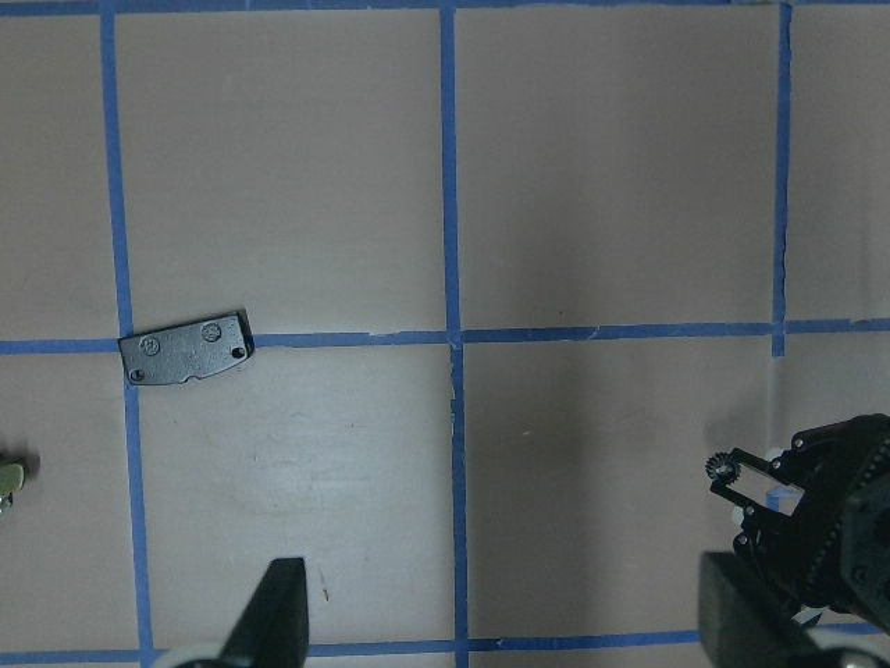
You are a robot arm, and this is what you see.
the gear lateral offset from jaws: Right by 6.9 inches
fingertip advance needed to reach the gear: 11.3 inches
